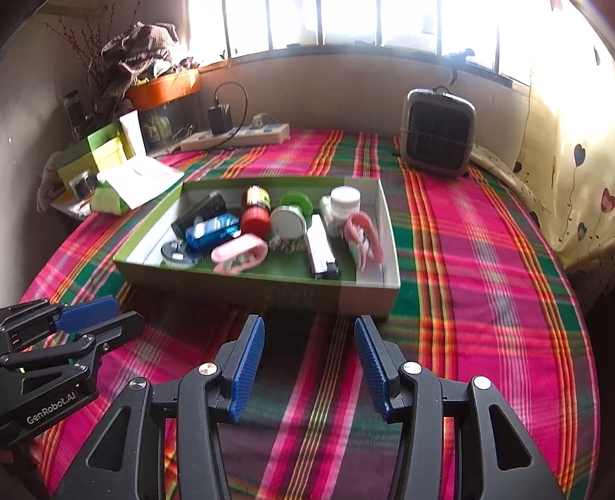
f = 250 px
Query: How far away from the viewer does the shallow green box @ column 245, row 285 sit?
Result: 0.160 m
Query: Camera distance of the blue case @ column 211, row 230?
Result: 0.215 m
Query: Quick one: depth of the red cap @ column 256, row 214?
Result: 0.217 m
Query: Looking at this photo, what's the depth of the charger @ column 220, row 118?
Result: 0.463 m
Query: How far off is the grey fan heater @ column 438, row 132 from the pink toy car @ column 240, row 253?
Result: 0.328 m
Query: Check whether the white jar @ column 345, row 202 lies at a greater depth than the point at column 496, row 134. Answer yes or no.
Result: no
Query: Which is farther from the spot the photo was taken from, the green lid @ column 296, row 202 or the point at column 497, row 161?
Result: the point at column 497, row 161
Query: Range to the grey fan heater @ column 438, row 132?
Result: 0.300 m
